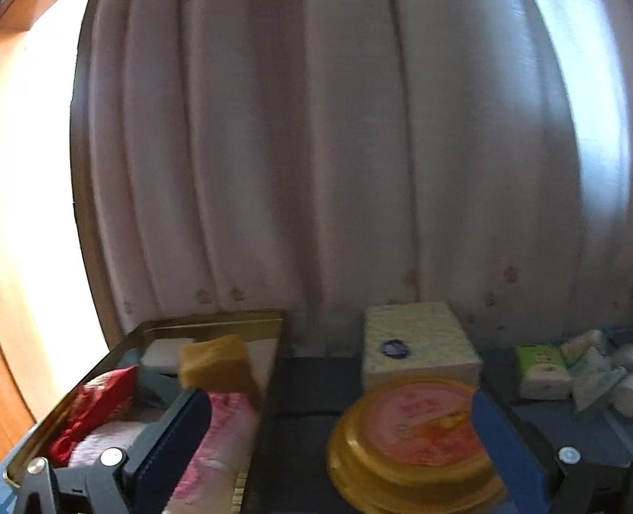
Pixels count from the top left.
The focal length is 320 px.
<question>Need the closer of the green tissue pack at [542, 373] and point [503, 412] to the camera. Use a full sentence.</question>
<answer>Of the green tissue pack at [542, 373] and point [503, 412], the lower depth value goes to point [503, 412].</answer>
<question>Give me the range from the camera to the red pouch at [103, 396]. Use a full sentence.</question>
<answer>The camera sees the red pouch at [103, 396] at a depth of 19.3 cm.</answer>
<question>What's the length of the vector from the patterned tissue box at [419, 344] to the gold metal tray at [226, 320]? Use a full sentence.</question>
<answer>Between the patterned tissue box at [419, 344] and the gold metal tray at [226, 320], the distance is 22.2 cm.</answer>
<question>Tell me the distance between the green tissue pack at [542, 373] and the red pouch at [103, 396]. Use a full sentence.</question>
<answer>Measured point to point, the green tissue pack at [542, 373] and the red pouch at [103, 396] are 37.0 cm apart.</answer>
